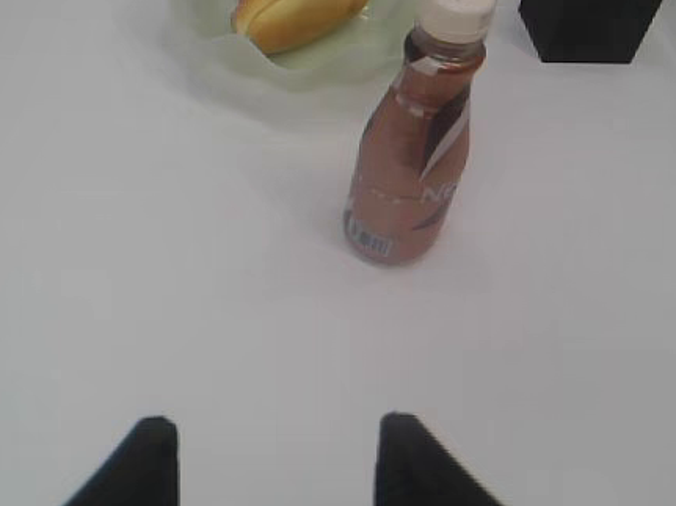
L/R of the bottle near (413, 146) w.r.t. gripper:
right
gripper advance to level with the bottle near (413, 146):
272 millimetres
